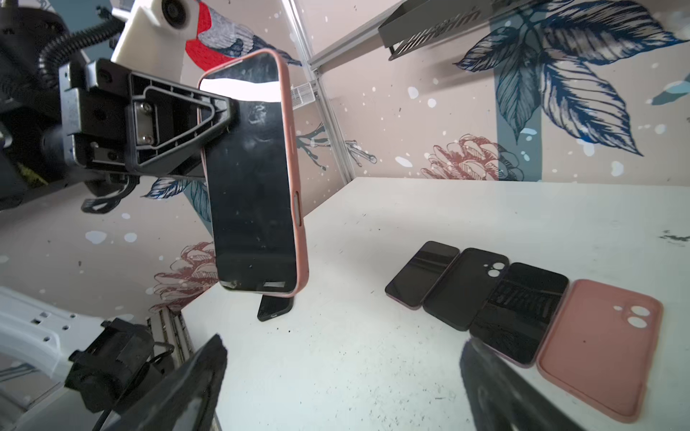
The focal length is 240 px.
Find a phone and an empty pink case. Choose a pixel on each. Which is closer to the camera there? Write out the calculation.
Phone: at (421, 274), depth ≈ 43.1 cm
Empty pink case: at (601, 347), depth ≈ 26.4 cm
Comparison: 26.4 < 43.1
Answer: empty pink case
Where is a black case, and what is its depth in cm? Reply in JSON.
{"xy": [466, 287], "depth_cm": 37.9}
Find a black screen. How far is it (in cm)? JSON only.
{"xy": [253, 187], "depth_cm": 16.4}
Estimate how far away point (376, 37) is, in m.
0.661
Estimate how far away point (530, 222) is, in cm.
45.3
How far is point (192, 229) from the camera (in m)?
0.688
